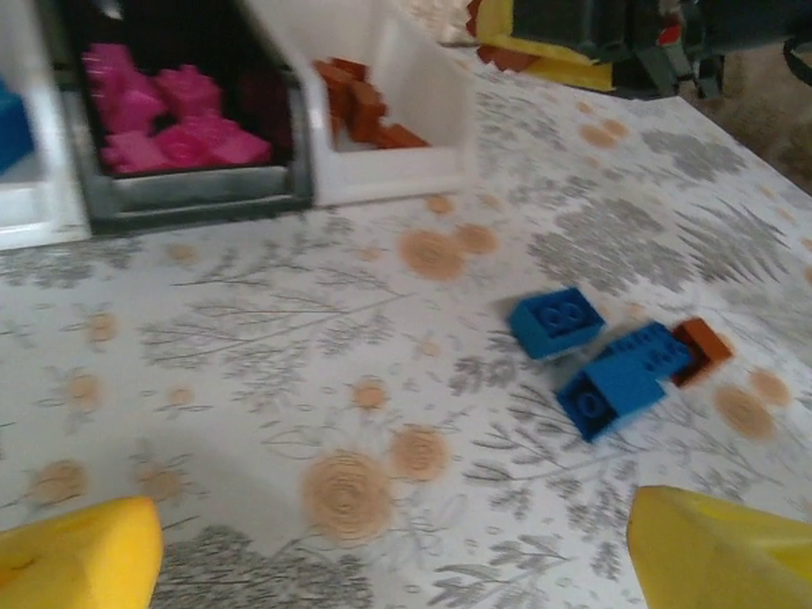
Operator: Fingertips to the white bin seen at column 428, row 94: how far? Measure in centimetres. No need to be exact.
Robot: 34 cm.
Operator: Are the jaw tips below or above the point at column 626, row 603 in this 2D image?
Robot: Above.
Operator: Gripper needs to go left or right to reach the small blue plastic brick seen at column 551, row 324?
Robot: Right.
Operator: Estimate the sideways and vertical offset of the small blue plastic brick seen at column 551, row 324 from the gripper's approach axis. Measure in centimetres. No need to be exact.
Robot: 9 cm right / 6 cm down.
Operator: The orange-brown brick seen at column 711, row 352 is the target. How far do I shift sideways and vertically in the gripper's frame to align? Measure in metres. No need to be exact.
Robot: 0.19 m right / 0.08 m down.
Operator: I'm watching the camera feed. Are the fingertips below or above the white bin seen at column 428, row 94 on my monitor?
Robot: Below.
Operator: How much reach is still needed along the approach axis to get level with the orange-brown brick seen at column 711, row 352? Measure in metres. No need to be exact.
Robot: 0.20 m.
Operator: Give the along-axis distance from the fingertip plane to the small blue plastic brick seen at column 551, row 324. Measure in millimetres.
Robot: 204 mm.
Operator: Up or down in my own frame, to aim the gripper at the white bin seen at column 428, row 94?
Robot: Up.
